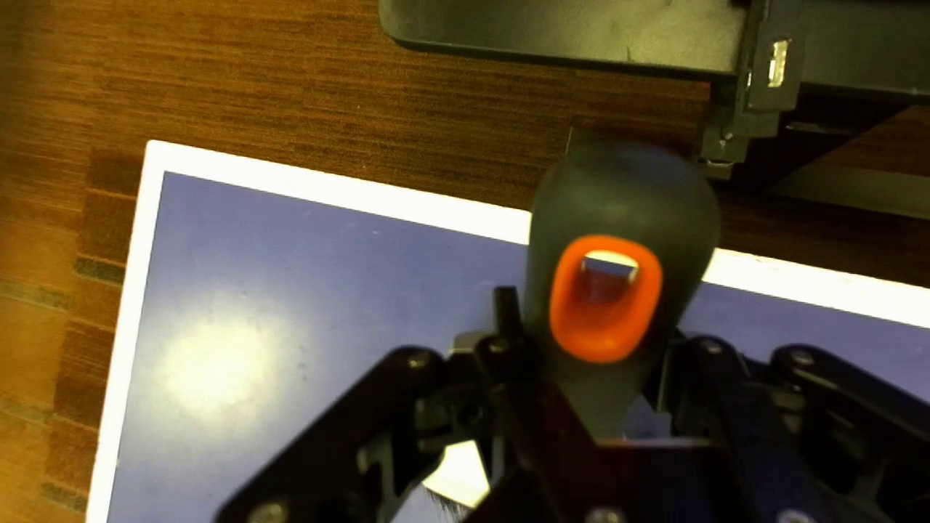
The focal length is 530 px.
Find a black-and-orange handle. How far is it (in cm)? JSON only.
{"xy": [625, 202], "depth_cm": 10.3}
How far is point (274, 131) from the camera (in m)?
1.39
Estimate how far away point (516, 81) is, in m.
1.21
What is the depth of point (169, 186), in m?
0.41
